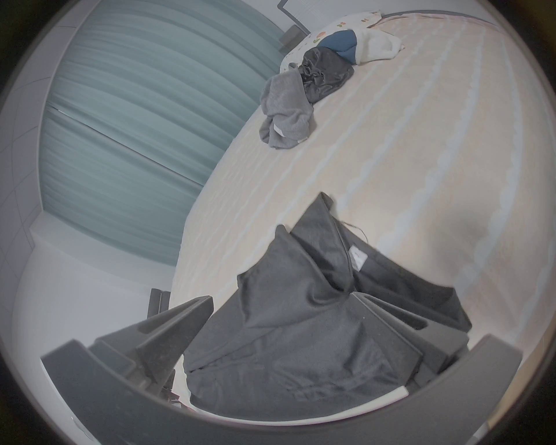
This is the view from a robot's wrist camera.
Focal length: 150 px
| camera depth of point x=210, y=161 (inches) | 53.9 |
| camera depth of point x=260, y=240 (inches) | 11.0 |
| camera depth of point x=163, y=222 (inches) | 63.5 |
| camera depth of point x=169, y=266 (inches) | 82.9 |
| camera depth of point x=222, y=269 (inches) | 13.9 |
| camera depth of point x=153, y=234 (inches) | 65.8 |
